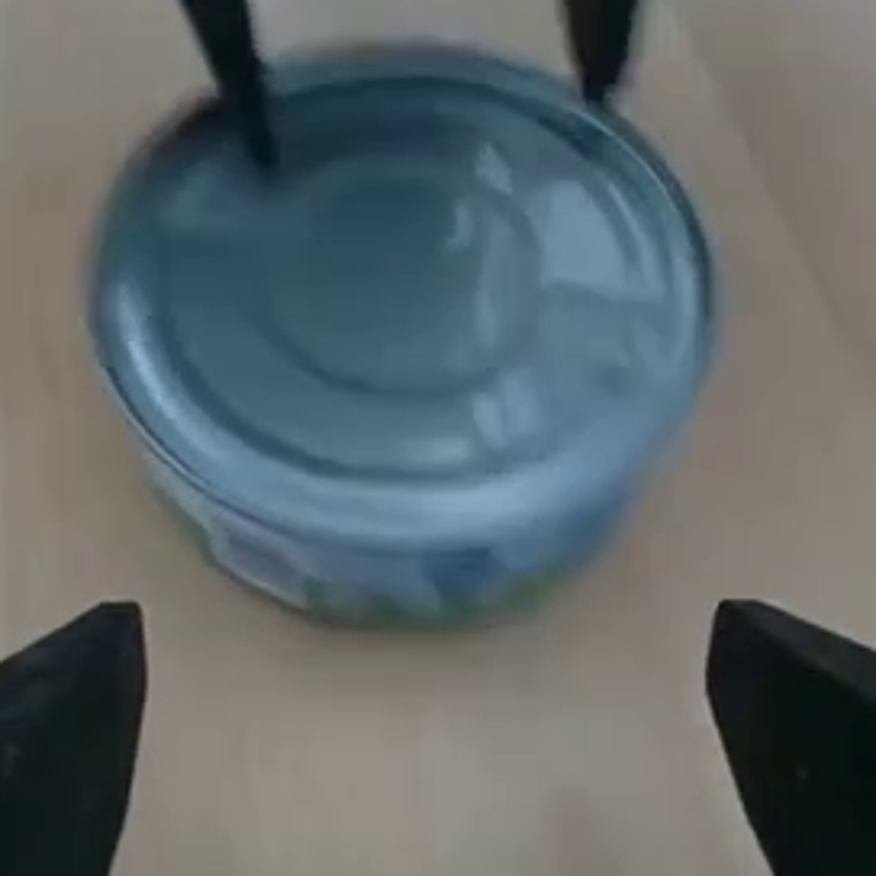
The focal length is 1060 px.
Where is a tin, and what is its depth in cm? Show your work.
Pixel: (397, 323)
Endpoints: (147, 459), (685, 190)
Size in pixels = sqrt((685 - 147)^2 + (459 - 190)^2) = 602 px
Physical size ≈ 9.0 cm
Distance from the camera = focal length * physical size / size in pixels = 1060 * 9.0 / 602 = 15.8 cm
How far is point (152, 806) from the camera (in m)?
0.148
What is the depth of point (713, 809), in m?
0.145
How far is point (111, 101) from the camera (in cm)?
21.4
